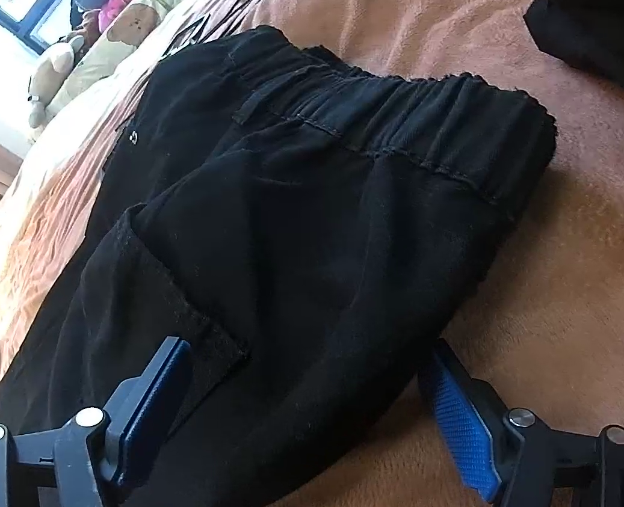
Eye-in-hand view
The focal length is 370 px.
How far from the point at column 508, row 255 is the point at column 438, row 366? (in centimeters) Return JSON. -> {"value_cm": 4.5}
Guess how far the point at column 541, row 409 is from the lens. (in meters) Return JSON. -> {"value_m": 0.086}
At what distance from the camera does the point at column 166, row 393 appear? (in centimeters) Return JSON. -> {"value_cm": 8.8}
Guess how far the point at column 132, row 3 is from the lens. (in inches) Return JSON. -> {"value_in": 40.8}
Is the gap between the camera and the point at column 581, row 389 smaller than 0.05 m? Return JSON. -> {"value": false}
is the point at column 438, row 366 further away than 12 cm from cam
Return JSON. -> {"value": false}
